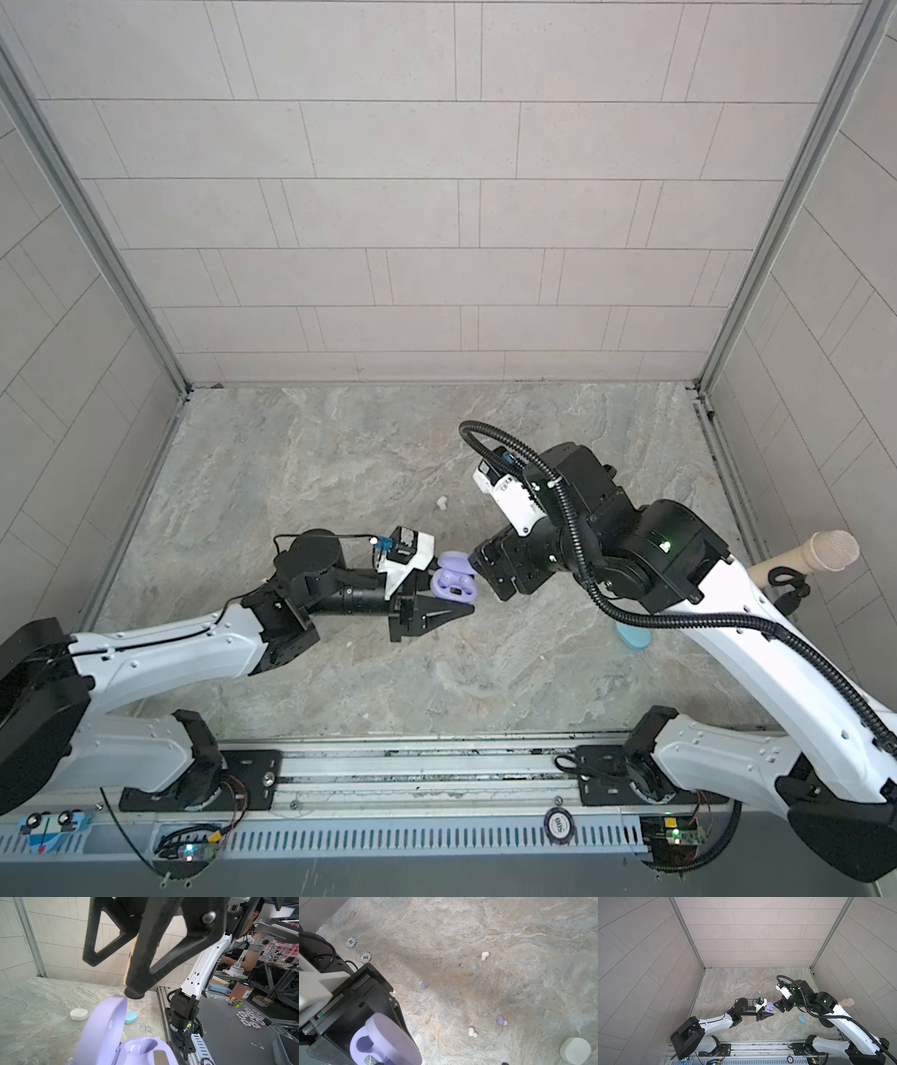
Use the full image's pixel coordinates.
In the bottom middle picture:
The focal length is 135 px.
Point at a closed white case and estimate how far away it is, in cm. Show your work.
Location: (575, 1050)
Opposite edges: (566, 1061), (584, 1039)
Size in the image = √((584 - 566)² + (1061 - 1039)²) = 28 px
Actual size ≈ 6.4 cm
Depth = focal length · actual size / size in the image = 135 · 6.4 / 28 = 30.9 cm
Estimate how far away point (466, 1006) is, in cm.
37.9
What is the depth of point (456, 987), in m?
0.397
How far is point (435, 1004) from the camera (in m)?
0.393
